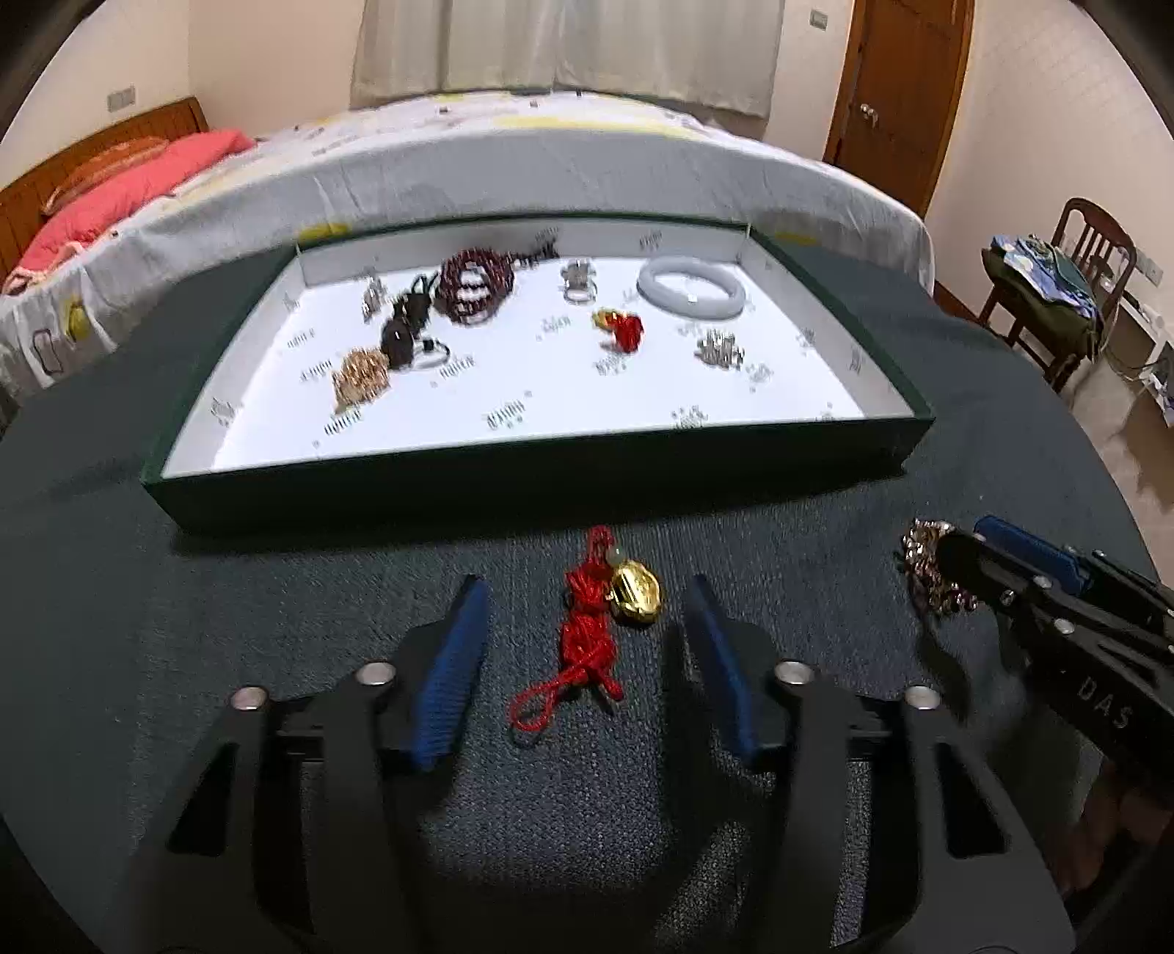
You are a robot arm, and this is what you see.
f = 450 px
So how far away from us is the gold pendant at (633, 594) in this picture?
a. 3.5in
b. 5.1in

b

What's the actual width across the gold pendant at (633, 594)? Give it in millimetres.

15mm

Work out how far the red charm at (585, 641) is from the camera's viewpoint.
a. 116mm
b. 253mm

a

